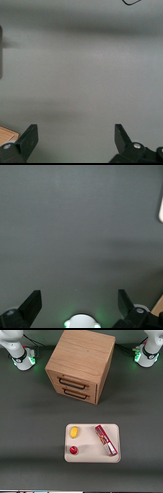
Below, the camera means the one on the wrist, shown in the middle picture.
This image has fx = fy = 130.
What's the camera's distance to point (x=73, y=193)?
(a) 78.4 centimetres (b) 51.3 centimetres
b
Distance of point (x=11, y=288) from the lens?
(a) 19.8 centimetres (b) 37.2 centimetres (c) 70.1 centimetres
c
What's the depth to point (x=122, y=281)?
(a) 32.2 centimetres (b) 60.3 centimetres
b
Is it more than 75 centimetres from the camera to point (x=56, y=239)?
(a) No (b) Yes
a
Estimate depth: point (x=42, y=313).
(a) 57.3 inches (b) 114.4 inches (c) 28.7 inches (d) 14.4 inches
c
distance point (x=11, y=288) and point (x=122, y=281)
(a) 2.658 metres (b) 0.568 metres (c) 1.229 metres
b
